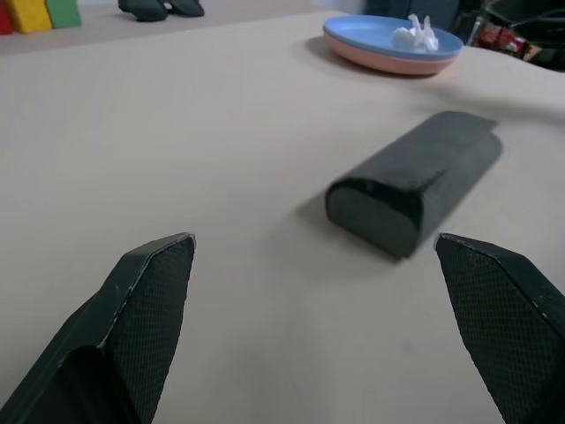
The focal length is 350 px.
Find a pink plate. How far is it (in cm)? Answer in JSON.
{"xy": [375, 61], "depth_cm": 43.0}
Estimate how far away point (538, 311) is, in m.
0.06
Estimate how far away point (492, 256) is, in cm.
7.6
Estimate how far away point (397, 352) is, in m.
0.14
